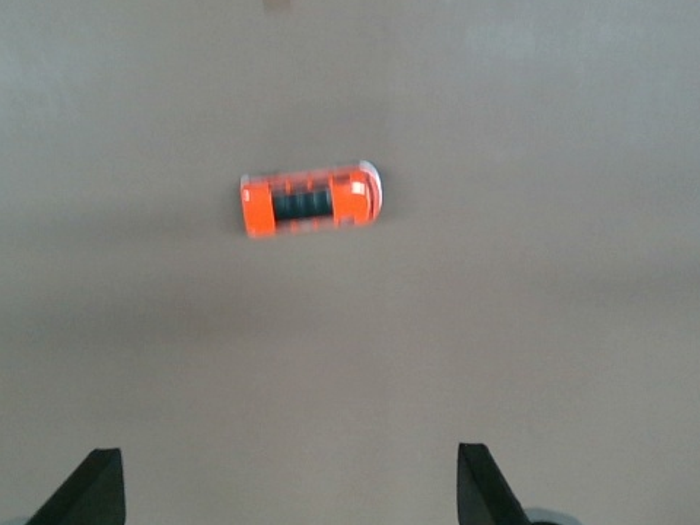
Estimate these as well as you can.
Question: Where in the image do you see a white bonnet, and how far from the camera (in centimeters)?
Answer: Not in this picture.

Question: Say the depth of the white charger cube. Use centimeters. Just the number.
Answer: Not found.

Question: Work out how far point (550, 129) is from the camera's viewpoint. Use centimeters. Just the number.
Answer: 50.9

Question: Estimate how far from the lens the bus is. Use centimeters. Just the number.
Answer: 47.9

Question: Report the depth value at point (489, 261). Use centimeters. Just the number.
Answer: 54.3

